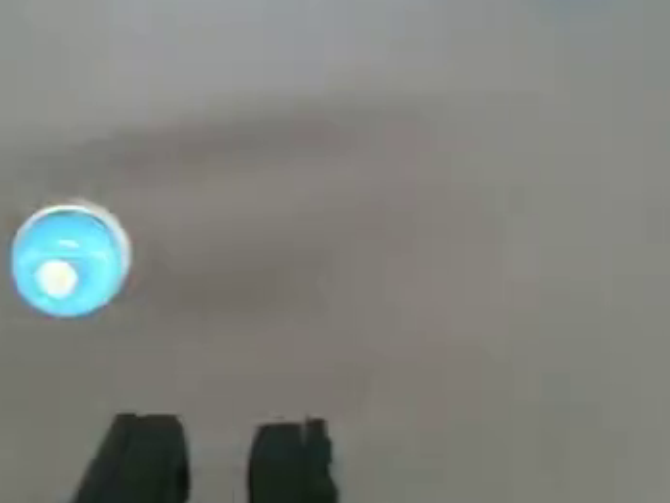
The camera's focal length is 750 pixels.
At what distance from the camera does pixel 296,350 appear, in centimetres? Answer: That's 44.8 centimetres.
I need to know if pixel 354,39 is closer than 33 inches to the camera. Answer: Yes.
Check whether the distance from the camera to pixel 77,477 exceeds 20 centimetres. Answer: Yes.
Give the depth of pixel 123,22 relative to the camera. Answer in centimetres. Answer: I'd estimate 37.9 centimetres.
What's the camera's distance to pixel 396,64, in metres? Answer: Somewhere near 0.403 metres.
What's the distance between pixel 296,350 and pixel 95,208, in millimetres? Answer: It comes to 145 millimetres.
